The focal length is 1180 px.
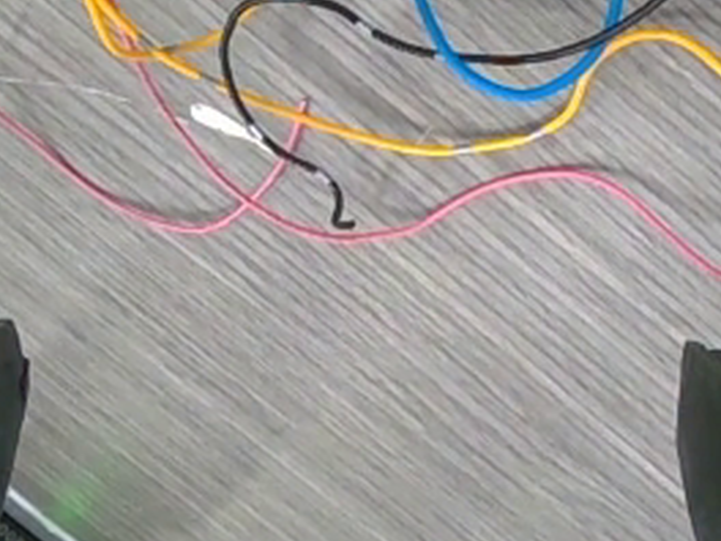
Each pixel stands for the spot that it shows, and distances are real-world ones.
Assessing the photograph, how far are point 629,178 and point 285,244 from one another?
0.074m

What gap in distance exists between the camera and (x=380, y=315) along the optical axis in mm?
244

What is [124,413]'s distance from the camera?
0.294 metres

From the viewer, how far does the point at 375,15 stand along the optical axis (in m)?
0.206

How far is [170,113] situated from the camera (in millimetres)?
235

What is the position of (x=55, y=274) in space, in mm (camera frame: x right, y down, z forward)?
(-71, 1, 275)

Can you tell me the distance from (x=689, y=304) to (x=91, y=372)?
0.147 meters

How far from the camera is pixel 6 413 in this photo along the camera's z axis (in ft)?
0.481

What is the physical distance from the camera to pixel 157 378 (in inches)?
11.09

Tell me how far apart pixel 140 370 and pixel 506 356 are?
0.094 m

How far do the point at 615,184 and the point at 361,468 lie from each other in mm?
99

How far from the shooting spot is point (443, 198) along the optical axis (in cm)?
22.2

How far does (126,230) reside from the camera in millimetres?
258

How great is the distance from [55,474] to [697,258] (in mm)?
188

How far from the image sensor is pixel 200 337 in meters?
0.268

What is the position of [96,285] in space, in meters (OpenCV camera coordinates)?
(-0.060, 0.003, 0.271)

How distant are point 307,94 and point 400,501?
0.102m

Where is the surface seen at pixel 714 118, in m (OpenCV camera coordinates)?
(0.058, -0.025, 0.193)
